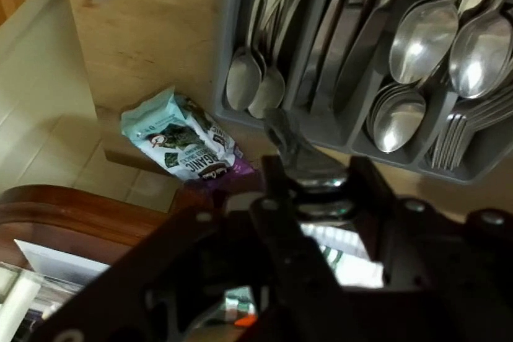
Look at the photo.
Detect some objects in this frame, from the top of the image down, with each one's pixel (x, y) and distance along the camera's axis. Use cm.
1. silver spoon: [397, 119]; 39.7 cm
2. organic snack packet: [168, 127]; 47.3 cm

